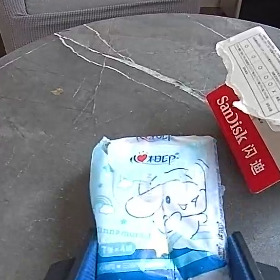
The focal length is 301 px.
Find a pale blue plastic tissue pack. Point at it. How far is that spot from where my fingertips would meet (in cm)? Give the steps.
Where the fingertips would meet: pixel (163, 239), depth ≈ 13.1 cm
Pale blue plastic tissue pack: pixel (160, 216), depth ≈ 11.6 cm
Ahead = object depth - fingertip depth = 11.6 - 13.1 = -1.5 cm
Right of the fingertips ≈ -0.1 cm
Down from the fingertips ≈ -1.3 cm
Straight-line distance = √(ahead² + right² + down²) = √((-1.5)² + (-0.1)² + (-1.3)²) = 2.0 cm
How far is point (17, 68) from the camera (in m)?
0.210
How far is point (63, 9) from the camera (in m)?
0.790
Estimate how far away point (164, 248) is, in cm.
10.9
